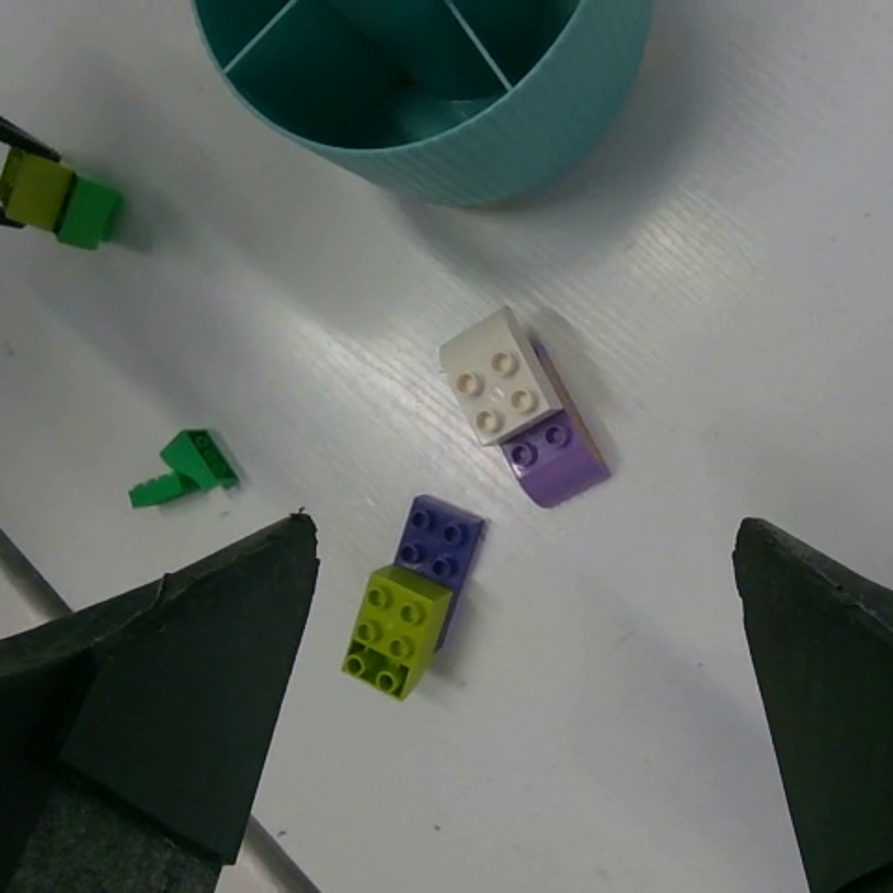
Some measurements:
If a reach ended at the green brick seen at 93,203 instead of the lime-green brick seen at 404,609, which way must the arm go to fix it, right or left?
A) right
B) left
A) right
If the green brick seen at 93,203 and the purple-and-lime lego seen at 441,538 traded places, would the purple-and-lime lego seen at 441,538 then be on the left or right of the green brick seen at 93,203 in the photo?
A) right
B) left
B) left
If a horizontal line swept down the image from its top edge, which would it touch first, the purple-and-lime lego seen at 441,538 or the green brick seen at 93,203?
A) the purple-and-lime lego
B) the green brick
B) the green brick
